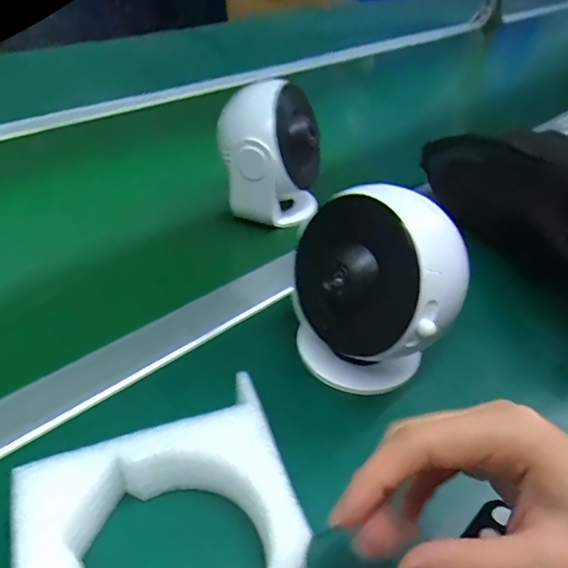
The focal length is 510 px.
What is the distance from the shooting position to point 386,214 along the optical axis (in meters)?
0.28

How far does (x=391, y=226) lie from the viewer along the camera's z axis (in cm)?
27.6

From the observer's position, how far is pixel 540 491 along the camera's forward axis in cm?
16.6

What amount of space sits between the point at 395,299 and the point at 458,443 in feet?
0.38

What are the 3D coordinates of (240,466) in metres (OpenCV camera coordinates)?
(-0.022, 0.090, 0.250)

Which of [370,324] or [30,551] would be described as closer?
[30,551]

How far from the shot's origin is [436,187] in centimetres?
62.3

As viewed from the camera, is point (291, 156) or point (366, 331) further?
point (291, 156)

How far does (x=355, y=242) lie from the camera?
294 millimetres

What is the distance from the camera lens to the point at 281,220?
478 millimetres

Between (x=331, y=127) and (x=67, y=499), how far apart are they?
5.398 ft

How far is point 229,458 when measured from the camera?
0.25 meters

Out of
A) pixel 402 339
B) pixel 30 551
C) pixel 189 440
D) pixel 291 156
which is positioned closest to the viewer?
pixel 30 551

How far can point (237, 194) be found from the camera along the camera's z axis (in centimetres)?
46.0

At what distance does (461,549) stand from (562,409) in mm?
284

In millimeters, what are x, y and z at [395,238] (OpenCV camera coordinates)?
(60, -24, 273)

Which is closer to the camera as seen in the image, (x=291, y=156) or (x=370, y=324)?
(x=370, y=324)

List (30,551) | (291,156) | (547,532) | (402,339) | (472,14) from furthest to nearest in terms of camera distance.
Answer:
(472,14) → (291,156) → (402,339) → (30,551) → (547,532)

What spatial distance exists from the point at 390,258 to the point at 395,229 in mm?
16

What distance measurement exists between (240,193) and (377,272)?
0.21m

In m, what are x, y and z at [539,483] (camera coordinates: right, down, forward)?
(0.084, 0.066, 0.167)

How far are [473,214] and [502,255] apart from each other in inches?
2.36

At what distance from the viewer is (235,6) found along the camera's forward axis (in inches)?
66.54
